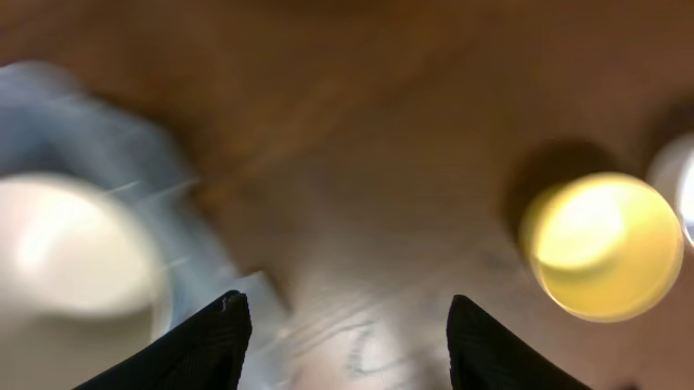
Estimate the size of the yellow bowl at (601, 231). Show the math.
Actual span ≈ 12.5 cm
Opposite edges: (580, 179), (631, 317)
Span in pixels = √((631 − 580)² + (317 − 179)²) = 147 px
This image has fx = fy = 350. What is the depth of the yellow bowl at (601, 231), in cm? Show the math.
Depth = focal length × actual span / span in pixels = 350 × 12.5 / 147 = 29.8 cm
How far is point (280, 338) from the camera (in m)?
0.34
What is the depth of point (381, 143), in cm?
32.3
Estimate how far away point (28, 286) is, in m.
0.29
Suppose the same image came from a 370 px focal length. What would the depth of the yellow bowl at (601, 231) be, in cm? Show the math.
Depth = focal length × actual span / span in pixels = 370 × 12.5 / 147 = 31.5 cm
